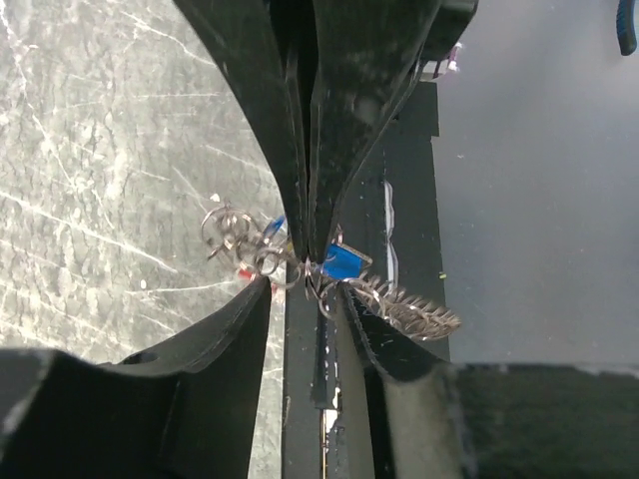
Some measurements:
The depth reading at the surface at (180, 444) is 6.3 cm.
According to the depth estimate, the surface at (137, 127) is 40.2 cm from the camera.
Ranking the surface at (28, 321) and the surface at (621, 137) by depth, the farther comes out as the surface at (621, 137).
